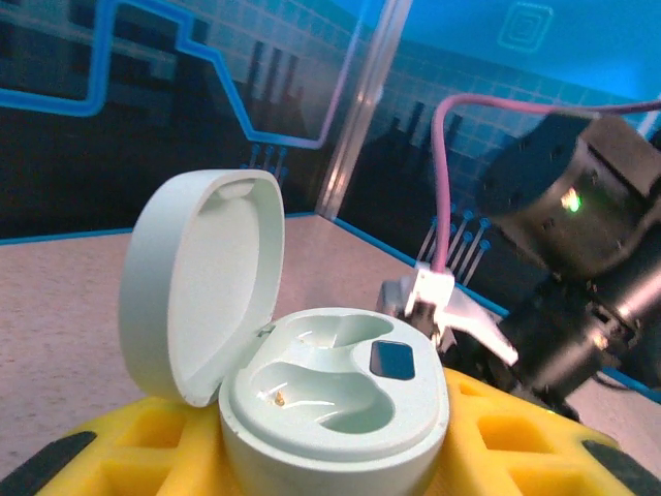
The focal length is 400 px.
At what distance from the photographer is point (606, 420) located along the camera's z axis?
51.2cm

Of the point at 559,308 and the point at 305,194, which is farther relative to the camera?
the point at 305,194

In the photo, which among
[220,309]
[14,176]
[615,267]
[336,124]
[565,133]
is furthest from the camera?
[336,124]

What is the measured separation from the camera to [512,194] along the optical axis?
0.644 ft

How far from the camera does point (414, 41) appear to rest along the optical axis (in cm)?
82.0

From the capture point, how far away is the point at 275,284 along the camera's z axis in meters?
0.102

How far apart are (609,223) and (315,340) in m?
0.167

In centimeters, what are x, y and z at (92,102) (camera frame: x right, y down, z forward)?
(-28.6, -17.3, 47.8)

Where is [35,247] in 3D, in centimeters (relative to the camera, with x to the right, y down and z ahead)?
(-33.4, 0.0, 45.0)

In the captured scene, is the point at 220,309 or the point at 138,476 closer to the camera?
the point at 138,476

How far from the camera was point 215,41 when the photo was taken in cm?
56.9

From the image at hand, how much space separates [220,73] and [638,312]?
588 mm

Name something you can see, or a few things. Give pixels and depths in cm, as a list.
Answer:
- charging case (336, 408): 6.9 cm

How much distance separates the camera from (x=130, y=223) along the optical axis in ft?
1.940

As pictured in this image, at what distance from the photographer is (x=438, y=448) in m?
0.061

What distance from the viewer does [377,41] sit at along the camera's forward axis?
2.742ft

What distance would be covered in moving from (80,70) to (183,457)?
0.529 metres

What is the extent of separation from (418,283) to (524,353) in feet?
0.255
